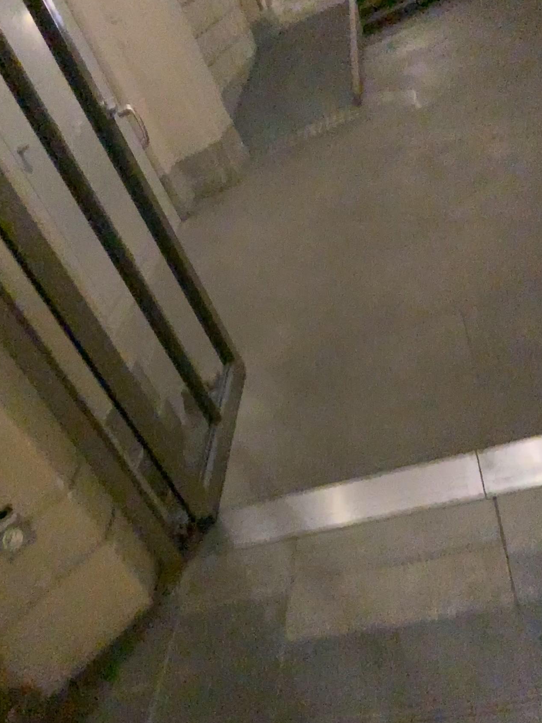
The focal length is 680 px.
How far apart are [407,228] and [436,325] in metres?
0.93

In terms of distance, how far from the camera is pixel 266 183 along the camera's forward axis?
187 inches

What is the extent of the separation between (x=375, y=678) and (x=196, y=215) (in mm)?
3828

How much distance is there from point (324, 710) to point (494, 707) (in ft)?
1.07

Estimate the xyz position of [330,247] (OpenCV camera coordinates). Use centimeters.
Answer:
(29, -56, 334)

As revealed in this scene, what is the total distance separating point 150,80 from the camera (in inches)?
182

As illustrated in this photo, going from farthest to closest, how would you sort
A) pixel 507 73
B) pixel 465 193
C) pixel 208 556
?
pixel 507 73 > pixel 465 193 > pixel 208 556

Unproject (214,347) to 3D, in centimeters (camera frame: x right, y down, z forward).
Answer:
(-21, -5, 251)

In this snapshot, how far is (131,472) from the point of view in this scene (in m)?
1.95

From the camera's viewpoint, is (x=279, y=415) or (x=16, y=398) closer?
(x=16, y=398)

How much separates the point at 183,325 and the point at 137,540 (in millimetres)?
971

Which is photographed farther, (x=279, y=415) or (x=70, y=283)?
(x=279, y=415)

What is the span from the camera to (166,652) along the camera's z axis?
5.34ft

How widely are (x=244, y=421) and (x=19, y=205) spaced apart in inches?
42.6

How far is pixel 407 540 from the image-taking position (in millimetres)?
1614

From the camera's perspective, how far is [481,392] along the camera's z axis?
1.95m

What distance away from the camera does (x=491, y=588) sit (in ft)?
4.63

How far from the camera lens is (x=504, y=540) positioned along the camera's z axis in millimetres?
1505

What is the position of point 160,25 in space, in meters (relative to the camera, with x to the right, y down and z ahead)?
(-0.75, -2.28, 4.62)

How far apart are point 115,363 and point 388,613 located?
887 millimetres

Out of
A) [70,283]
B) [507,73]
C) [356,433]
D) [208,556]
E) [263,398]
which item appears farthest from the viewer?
[507,73]

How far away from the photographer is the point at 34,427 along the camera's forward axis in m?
1.56

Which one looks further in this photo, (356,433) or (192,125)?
(192,125)
